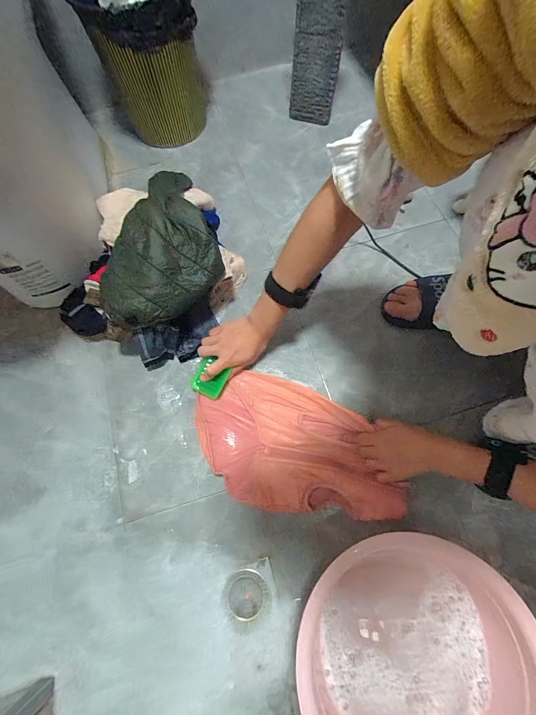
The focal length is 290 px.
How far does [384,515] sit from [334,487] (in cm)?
8.4

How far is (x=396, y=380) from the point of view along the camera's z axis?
544 millimetres

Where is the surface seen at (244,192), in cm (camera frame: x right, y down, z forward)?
(-5.8, -40.3, 70.7)

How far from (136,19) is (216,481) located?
2.839 feet

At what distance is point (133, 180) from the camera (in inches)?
29.74

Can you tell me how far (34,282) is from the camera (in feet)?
1.81

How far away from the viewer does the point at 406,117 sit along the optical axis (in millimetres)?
210

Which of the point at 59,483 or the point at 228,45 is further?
the point at 228,45

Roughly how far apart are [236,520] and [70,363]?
43.1 centimetres

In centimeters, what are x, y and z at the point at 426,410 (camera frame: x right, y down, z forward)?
(28.3, 9.5, 51.9)

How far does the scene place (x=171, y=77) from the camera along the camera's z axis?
726 mm

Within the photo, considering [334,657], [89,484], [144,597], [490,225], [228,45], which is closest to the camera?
[490,225]

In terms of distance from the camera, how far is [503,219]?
0.16m

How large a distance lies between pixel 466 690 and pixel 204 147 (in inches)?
44.17

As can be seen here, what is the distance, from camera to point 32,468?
0.50m

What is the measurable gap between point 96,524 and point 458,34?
26.32 inches

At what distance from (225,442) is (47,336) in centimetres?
43.2

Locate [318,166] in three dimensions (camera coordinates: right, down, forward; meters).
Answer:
(0.126, -0.473, 0.718)

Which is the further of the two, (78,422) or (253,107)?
(253,107)

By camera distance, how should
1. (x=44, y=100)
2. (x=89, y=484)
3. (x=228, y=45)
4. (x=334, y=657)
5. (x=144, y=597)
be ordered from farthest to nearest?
(x=228, y=45)
(x=44, y=100)
(x=89, y=484)
(x=144, y=597)
(x=334, y=657)

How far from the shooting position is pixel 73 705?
39.4 cm

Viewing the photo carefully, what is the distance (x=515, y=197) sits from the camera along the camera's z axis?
0.15 m

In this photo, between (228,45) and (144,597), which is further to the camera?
(228,45)
